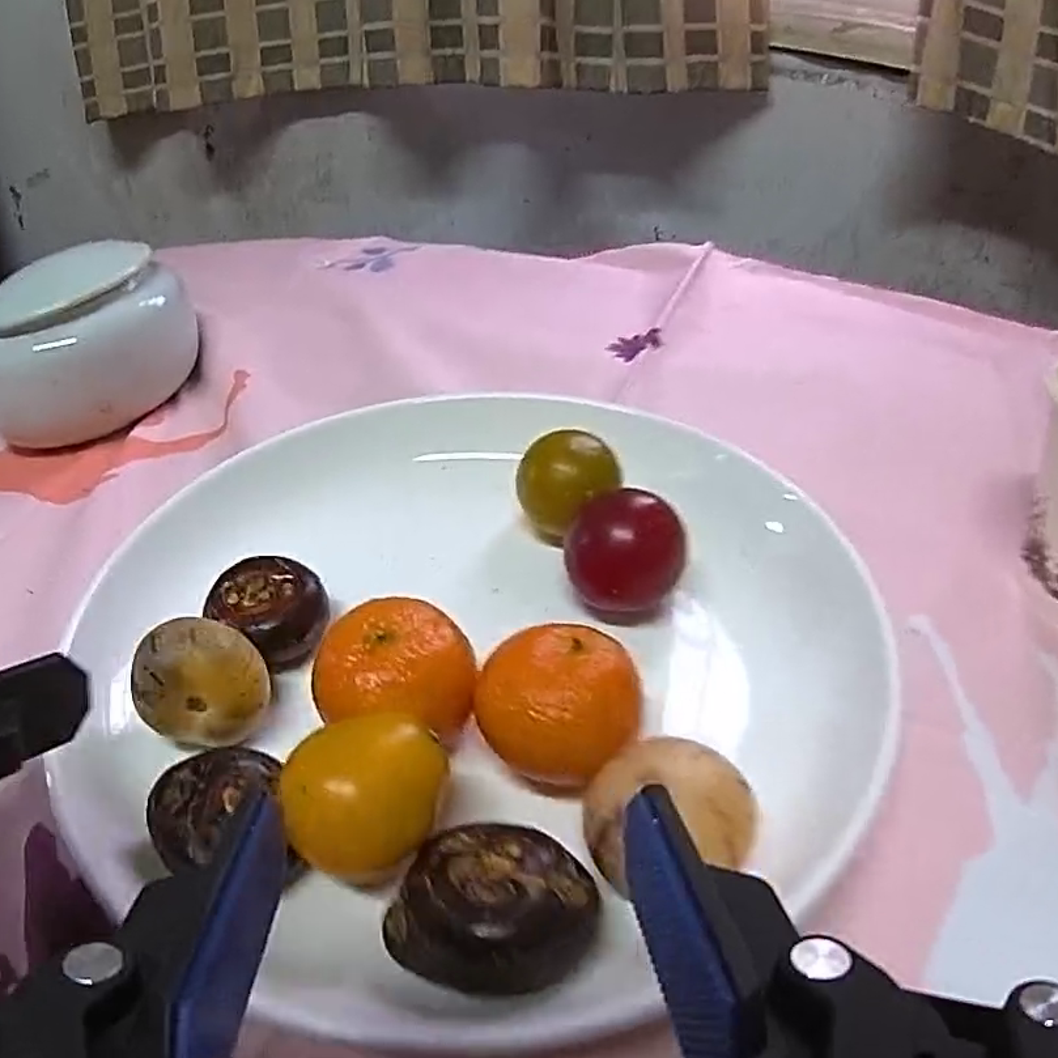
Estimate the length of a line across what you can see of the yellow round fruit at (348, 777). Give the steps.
Physical size ~ 3.7 cm
Endpoints: (308, 736), (417, 846)
Size in pixels = sqrt((417 - 308)**2 + (846 - 736)**2) = 155 px
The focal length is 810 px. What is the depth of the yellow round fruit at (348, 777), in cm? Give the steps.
Depth = focal length * physical size / size in pixels = 810 * 3.7 / 155 = 19.3 cm
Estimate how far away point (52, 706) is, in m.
0.14
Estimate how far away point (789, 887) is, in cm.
16.2
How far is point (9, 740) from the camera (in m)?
0.13
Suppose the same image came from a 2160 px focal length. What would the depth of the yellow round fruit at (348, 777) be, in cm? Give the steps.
Depth = focal length * physical size / size in pixels = 2160 * 3.7 / 155 = 51.6 cm
